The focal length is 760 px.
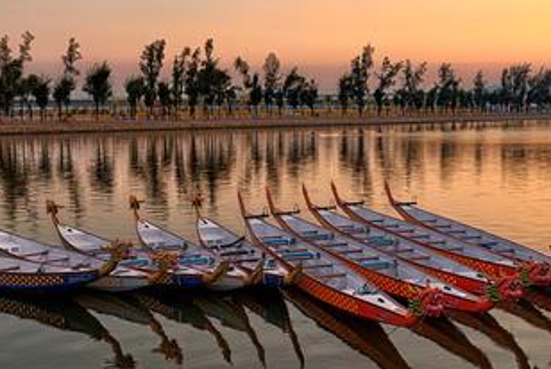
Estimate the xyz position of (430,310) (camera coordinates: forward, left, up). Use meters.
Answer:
(23.16, -4.77, -3.90)

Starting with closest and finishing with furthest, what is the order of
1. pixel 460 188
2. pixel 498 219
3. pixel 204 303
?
1. pixel 204 303
2. pixel 498 219
3. pixel 460 188

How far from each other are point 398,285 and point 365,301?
2.93 m

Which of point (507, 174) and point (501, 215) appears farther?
point (507, 174)

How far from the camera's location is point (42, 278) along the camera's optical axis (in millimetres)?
30092

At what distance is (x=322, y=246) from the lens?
111ft

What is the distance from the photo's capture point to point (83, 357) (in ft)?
80.1

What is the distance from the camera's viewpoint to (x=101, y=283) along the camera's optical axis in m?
30.2

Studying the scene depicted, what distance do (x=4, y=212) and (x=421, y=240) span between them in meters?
31.4

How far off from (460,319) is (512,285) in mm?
2387

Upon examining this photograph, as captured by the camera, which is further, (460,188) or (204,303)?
(460,188)

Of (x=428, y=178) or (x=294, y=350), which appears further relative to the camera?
(x=428, y=178)

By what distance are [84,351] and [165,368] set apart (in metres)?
3.18

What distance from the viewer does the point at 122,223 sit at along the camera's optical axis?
160 ft

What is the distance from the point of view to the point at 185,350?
2473 centimetres

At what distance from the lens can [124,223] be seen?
4873 cm

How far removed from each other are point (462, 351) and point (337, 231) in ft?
51.6

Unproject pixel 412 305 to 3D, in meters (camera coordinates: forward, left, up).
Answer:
(23.19, -4.21, -3.73)

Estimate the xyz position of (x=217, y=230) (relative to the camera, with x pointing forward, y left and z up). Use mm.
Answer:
(38414, 2783, -2252)

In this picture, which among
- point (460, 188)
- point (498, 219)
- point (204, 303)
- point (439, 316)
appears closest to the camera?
point (439, 316)

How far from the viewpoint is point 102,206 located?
183 feet

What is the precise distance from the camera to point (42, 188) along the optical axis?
66098 mm

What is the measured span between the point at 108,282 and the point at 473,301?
13826 millimetres
